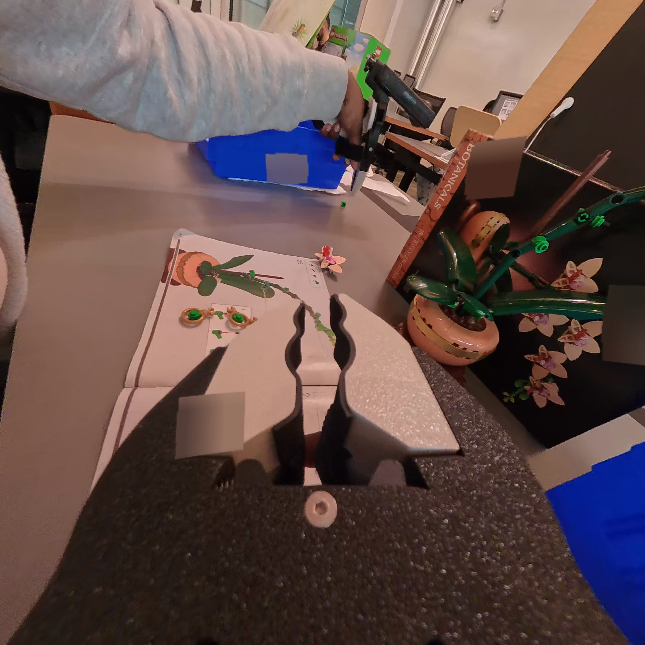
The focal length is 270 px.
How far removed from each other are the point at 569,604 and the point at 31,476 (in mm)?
215

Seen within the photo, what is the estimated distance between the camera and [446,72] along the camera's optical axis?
4.365 meters

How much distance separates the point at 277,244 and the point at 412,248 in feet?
0.591

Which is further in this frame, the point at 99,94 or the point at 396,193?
the point at 396,193

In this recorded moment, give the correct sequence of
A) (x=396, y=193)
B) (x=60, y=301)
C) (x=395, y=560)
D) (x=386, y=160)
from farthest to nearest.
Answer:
1. (x=386, y=160)
2. (x=396, y=193)
3. (x=60, y=301)
4. (x=395, y=560)

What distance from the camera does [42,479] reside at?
0.140 m

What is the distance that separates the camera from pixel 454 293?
23.6 centimetres

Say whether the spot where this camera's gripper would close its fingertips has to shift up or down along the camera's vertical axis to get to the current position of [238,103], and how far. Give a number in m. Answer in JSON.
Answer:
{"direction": "up", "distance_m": 0.263}

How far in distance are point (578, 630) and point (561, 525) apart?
0.203 meters

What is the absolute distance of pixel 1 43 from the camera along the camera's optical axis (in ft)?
0.708

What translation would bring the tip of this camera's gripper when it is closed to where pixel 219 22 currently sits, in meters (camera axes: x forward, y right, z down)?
(0.164, -0.116, -0.331)

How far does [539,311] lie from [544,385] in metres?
0.089

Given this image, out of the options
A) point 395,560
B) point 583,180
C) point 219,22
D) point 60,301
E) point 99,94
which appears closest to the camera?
point 395,560

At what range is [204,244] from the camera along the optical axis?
1.035ft

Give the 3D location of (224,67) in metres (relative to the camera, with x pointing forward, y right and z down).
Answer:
(0.312, -0.113, -0.294)

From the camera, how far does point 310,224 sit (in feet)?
1.470

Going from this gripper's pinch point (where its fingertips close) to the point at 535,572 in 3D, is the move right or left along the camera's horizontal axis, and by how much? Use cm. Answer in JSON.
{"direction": "right", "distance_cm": 3.5}

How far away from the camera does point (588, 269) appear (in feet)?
0.698

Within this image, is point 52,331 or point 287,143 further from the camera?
point 287,143

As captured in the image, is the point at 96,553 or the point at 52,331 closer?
the point at 96,553

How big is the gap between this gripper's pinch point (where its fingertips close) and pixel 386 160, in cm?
277.2

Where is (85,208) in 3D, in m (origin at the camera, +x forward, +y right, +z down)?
(0.302, -0.264, -0.127)

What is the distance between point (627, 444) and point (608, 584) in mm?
253

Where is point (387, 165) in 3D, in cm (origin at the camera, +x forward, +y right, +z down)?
(245.1, 58.6, -142.0)

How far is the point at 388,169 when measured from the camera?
2.416 metres

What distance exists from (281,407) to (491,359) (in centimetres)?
28.5

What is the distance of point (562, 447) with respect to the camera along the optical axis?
0.877 ft
